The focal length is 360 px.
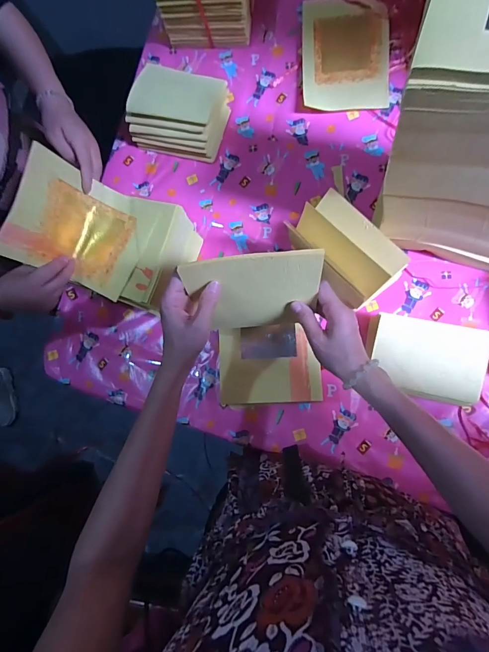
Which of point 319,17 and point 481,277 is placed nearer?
point 481,277

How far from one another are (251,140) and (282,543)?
0.683 meters

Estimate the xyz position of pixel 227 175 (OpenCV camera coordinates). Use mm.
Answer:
(-34, -296, 706)

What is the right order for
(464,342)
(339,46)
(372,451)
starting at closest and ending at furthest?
(464,342) → (372,451) → (339,46)

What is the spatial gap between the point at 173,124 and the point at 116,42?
56.5cm

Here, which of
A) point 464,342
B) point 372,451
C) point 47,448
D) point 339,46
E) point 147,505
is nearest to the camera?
point 147,505

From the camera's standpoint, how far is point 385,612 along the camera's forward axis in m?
0.236

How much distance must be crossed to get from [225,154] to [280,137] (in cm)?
11.2

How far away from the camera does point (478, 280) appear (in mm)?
612

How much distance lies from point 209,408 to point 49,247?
14.68 inches

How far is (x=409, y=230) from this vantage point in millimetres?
573

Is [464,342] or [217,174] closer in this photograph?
[464,342]

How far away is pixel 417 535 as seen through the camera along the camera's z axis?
1.051 ft

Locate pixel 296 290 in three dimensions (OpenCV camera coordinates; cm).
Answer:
(6.5, -4.4, 45.0)

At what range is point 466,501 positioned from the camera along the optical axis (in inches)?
13.78

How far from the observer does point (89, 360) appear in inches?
27.41

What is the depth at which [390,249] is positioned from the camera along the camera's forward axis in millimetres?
533

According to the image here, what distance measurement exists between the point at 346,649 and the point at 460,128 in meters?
0.443

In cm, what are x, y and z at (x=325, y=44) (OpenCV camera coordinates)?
(15.6, -53.9, 69.0)

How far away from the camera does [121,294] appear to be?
0.562 metres

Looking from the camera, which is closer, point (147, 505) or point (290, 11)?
point (147, 505)

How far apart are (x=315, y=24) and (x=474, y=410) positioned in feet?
2.512

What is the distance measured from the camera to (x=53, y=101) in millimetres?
532
